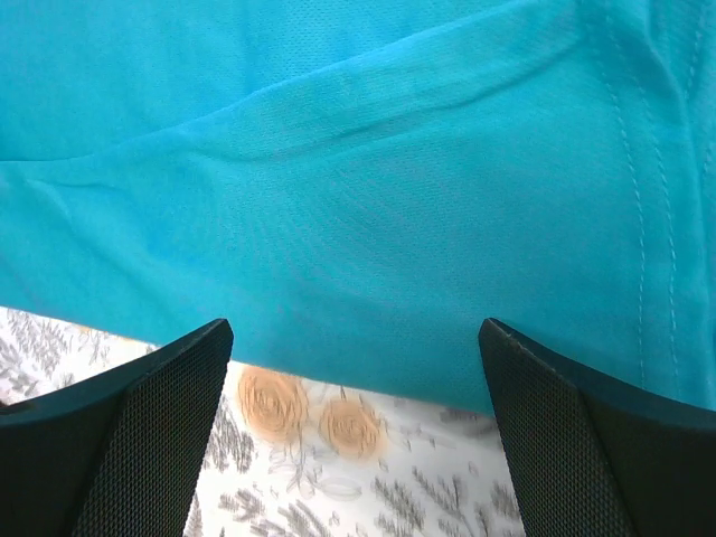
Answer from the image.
Let me know the depth of the spot at (624,417). Report lengths in cm. Leave out the unit.
Answer: 7.0
Tell me how far it is between the spot at (107,458) and the spot at (539,351). Report lengths in cm. Leave out the unit.
Answer: 9.7
Ranking the spot at (107,458) and the spot at (539,351) by distance from the camera, which comes out farther?
Answer: spot at (539,351)
